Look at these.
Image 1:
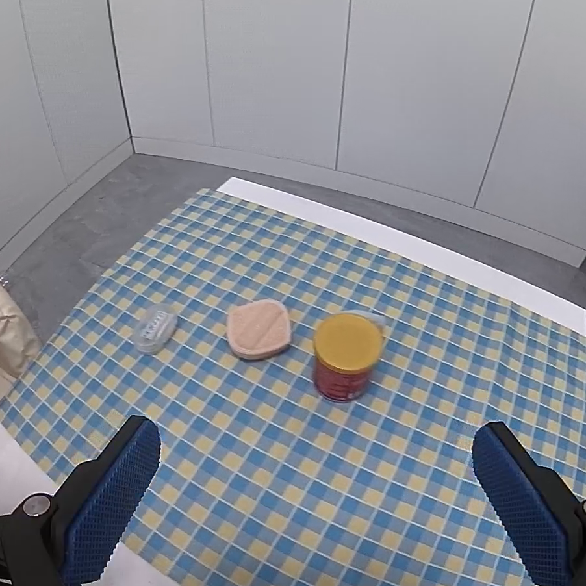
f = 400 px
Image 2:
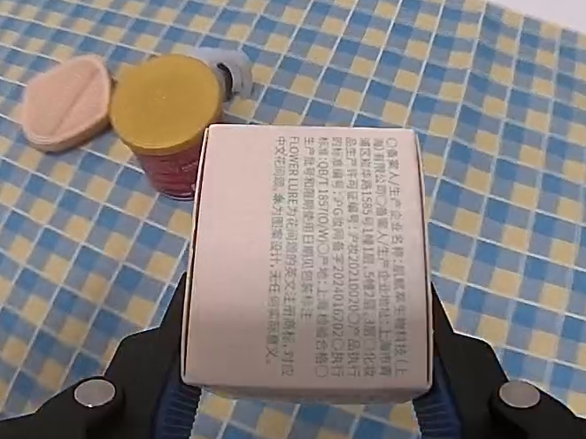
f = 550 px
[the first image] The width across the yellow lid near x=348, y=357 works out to 56 millimetres.
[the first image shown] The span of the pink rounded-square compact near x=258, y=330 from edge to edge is 64 millimetres.
